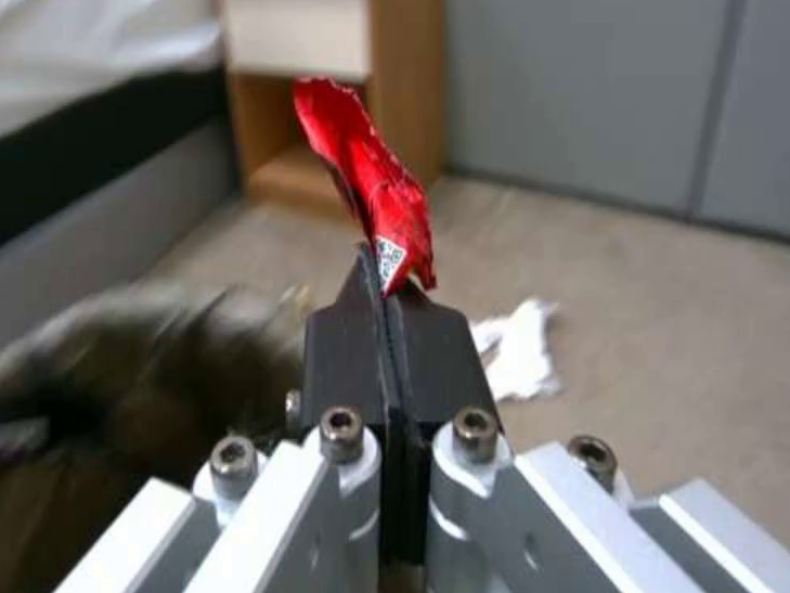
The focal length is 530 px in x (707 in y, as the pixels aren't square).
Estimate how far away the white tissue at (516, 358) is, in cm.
85.5
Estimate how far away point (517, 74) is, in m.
1.126
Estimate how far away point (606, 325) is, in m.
0.868
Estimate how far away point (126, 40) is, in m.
0.993
